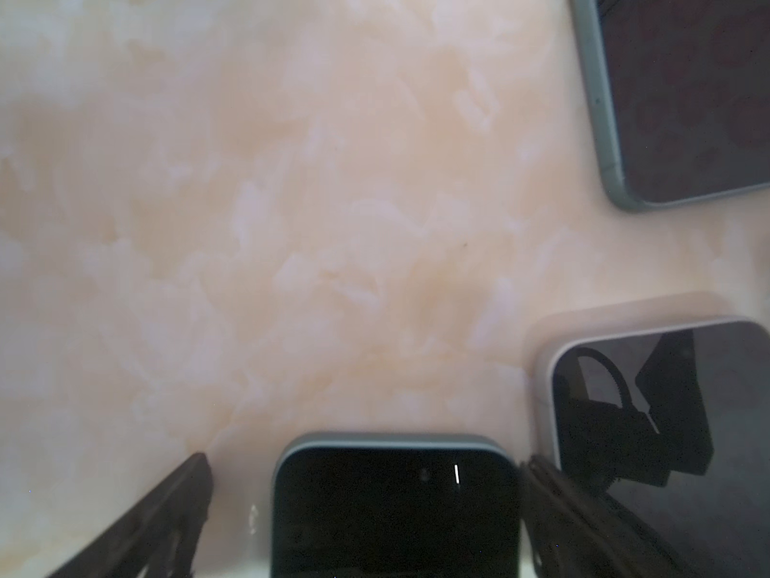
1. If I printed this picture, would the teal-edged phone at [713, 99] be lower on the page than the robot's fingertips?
no
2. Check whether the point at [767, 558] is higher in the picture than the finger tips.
no
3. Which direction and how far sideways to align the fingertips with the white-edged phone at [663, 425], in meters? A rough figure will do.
right: 0.09
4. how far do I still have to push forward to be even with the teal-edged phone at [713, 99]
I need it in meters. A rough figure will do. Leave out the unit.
0.05
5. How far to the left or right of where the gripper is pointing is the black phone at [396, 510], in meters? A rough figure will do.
right: 0.01
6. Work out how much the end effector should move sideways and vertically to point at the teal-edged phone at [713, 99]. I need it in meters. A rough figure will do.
right: 0.10, then up: 0.09
